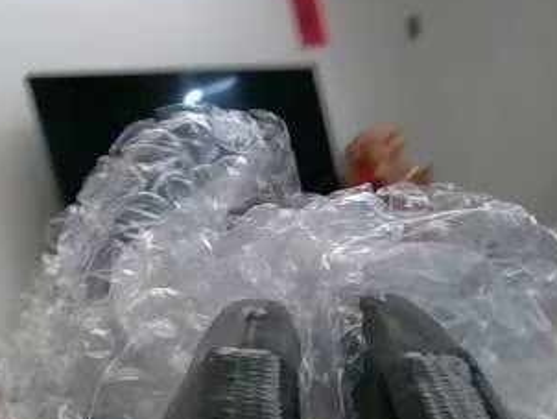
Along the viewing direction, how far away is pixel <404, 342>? approx. 3.1 in
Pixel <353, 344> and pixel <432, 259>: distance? approx. 1.2 in
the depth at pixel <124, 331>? approx. 4.9 in
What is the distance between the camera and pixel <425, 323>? approx. 3.4 in
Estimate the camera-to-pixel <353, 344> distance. approx. 3.6 in
